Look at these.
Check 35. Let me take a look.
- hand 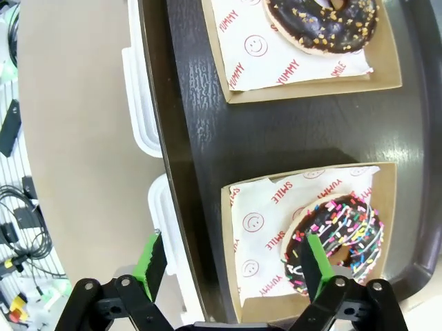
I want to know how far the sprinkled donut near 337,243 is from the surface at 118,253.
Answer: Roughly 39.9 centimetres.
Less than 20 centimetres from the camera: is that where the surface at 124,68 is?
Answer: No.
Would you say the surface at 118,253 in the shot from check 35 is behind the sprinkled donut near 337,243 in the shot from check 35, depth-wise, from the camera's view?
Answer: Yes.
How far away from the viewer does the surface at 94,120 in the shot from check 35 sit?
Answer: Roughly 37.9 centimetres.
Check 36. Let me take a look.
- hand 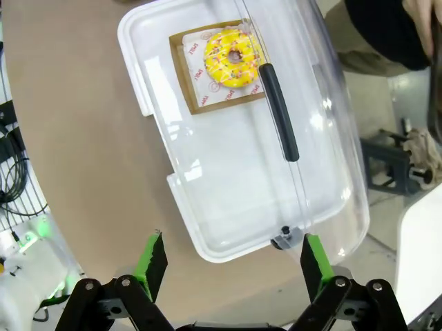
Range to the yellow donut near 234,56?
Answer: Roughly 35.5 centimetres.
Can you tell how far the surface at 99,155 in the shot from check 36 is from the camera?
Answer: Roughly 38.5 centimetres.
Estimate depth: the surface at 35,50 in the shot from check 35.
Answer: Roughly 34.2 centimetres.
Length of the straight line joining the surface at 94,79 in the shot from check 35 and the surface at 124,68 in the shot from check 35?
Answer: Roughly 7.2 centimetres.
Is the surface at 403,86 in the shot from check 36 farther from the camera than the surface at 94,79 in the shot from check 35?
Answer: Yes.
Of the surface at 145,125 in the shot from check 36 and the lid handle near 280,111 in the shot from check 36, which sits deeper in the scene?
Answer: The surface at 145,125 in the shot from check 36.
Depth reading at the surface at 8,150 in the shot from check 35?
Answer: Roughly 49.4 centimetres.
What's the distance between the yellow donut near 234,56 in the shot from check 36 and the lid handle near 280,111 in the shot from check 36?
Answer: Roughly 18.9 centimetres.
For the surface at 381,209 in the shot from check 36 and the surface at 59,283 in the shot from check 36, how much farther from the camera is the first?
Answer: Roughly 99.6 centimetres.
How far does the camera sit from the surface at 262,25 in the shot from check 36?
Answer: Roughly 37.5 centimetres.
